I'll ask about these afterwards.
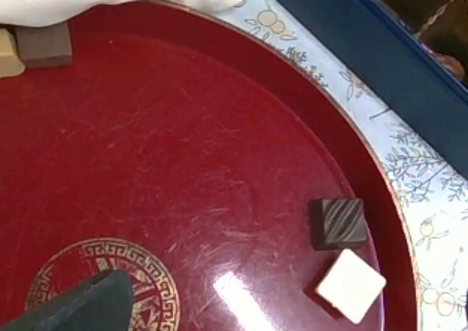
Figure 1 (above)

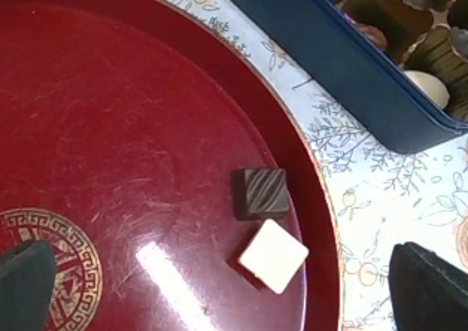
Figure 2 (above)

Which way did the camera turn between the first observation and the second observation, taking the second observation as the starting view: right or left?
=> Left.
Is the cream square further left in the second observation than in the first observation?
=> Yes.
